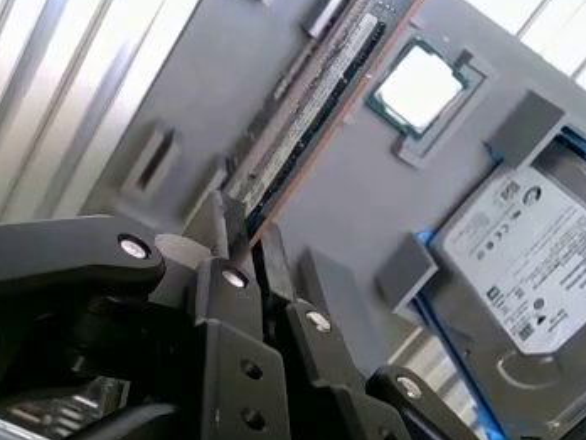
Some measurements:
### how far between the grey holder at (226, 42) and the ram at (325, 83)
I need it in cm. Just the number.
19.2

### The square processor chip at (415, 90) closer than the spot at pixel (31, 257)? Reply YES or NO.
NO

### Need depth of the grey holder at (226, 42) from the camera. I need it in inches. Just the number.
12.6

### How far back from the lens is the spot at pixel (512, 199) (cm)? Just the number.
33.4

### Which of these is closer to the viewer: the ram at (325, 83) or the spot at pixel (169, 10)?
ram at (325, 83)

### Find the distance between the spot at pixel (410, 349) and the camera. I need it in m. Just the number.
0.420

